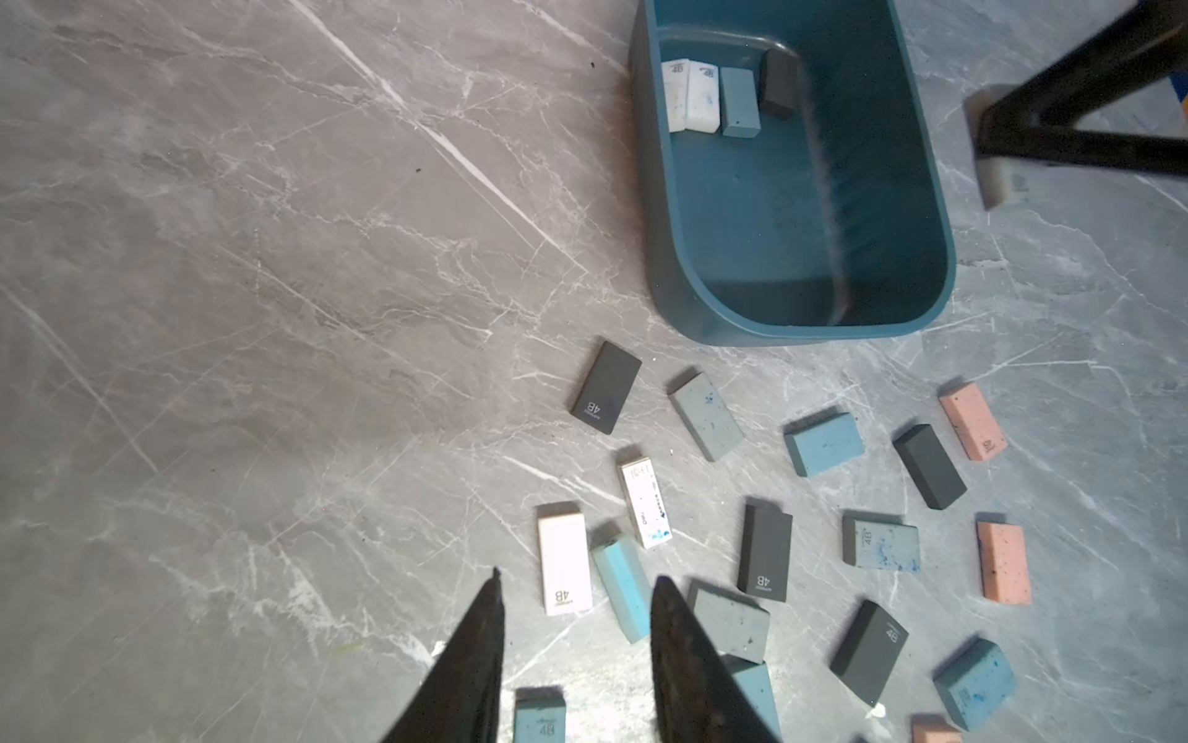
| closer to camera (the white eraser located at (563, 530) vs the light blue eraser located at (826, 444)) | The white eraser. |
| the dark grey eraser located at (765, 522) to the light blue eraser located at (826, 444) dist | 6 cm. |
| the dark grey eraser located at (765, 522) width estimate | 3 cm. |
